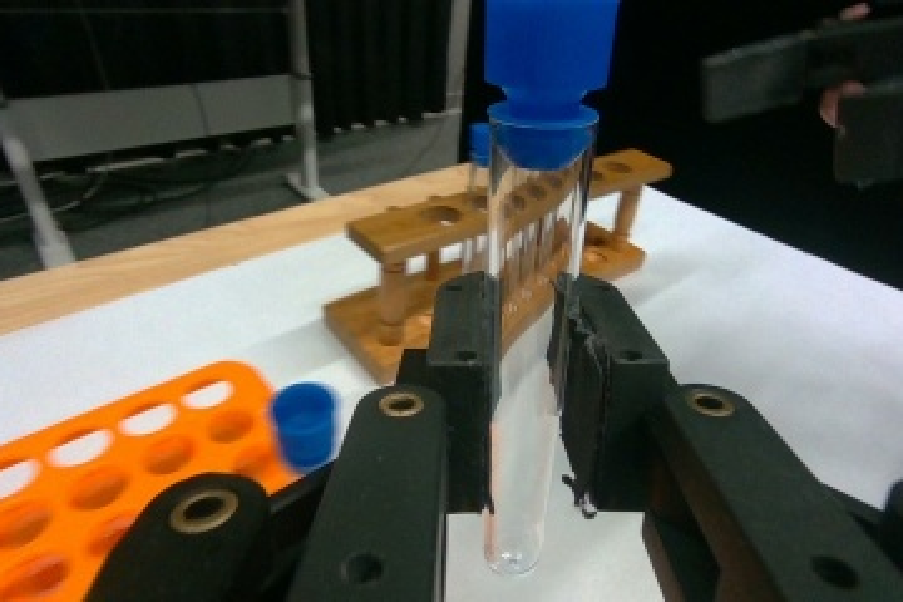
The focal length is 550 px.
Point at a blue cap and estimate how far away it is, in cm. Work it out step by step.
Position in the image: (304, 405)
Edge pixels: (277, 426), (334, 426)
Span in the image = 334 - 277 = 57 px
Physical span ~ 1.3 cm
Depth = focal length * physical span / span in the image = 550 * 1.3 / 57 = 12.5 cm
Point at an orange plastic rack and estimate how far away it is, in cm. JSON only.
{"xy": [43, 497], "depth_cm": 17.6}
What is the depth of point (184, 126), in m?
1.56
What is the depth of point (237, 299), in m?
0.35
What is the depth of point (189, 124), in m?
1.56
